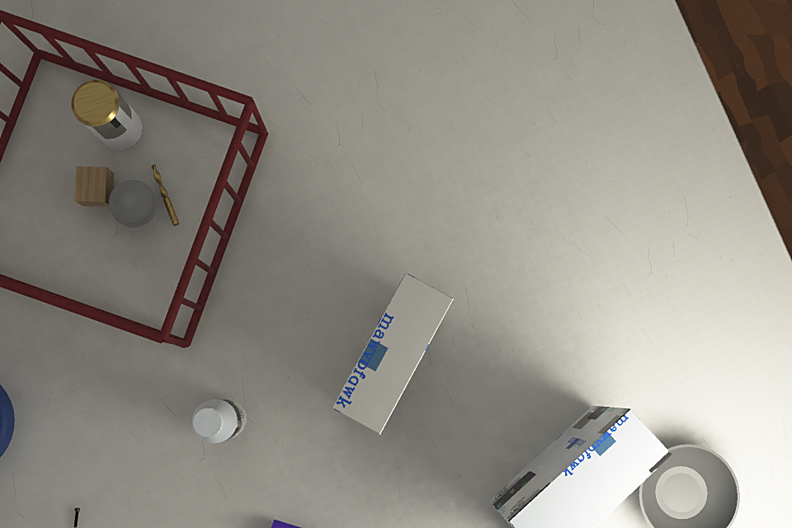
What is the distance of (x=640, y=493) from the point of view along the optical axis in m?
1.320

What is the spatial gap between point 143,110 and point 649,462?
28.62 inches

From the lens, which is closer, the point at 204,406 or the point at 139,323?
the point at 204,406

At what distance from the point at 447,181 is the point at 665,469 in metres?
0.430

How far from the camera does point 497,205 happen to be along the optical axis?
4.579 feet

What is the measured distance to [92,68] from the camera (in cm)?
139.6

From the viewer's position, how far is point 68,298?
1.368 meters

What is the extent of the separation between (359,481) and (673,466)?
0.373 m

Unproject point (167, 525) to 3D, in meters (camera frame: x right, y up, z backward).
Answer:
(-0.269, -0.307, -1.349)

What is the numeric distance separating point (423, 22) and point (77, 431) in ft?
2.125

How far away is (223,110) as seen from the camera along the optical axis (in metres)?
1.346

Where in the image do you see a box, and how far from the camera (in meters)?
(582, 472), 1.155 meters

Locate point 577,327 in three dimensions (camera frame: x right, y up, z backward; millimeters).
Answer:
(219, -77, -1381)

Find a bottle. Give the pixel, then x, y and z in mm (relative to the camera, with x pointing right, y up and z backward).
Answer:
(219, 420), at (-187, -165, -1213)

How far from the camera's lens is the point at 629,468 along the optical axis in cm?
115.6

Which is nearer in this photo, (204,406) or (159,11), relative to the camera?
(204,406)

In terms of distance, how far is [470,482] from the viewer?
1.360 m

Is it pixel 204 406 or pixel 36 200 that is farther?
pixel 36 200

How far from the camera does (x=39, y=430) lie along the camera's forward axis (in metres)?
1.359
